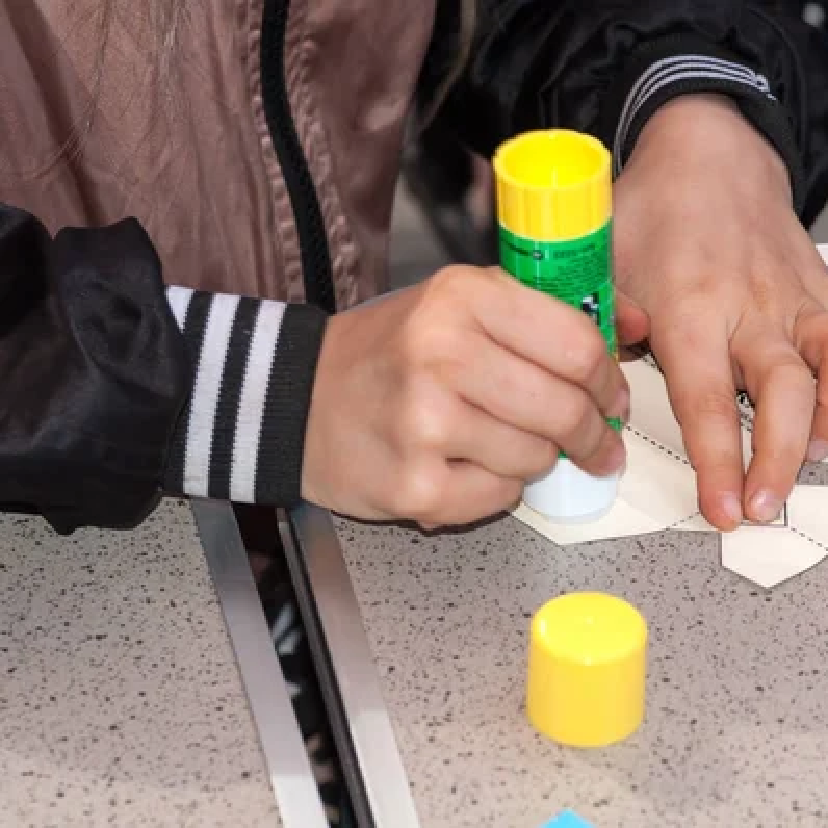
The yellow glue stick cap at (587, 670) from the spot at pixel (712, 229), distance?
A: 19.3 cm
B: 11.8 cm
A
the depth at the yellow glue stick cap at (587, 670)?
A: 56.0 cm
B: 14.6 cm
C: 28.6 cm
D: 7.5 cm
A
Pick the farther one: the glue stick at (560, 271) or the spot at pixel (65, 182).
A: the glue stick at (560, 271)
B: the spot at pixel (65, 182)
B
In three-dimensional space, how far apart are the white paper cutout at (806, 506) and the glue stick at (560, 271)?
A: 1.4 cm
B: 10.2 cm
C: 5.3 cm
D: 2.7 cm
B
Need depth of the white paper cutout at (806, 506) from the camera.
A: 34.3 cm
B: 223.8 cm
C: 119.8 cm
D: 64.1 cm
D
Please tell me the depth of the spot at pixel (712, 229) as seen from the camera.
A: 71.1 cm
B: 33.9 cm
A
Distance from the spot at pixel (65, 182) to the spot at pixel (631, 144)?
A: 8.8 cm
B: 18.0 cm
B
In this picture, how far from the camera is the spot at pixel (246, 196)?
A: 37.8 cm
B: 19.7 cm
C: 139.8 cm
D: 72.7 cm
D
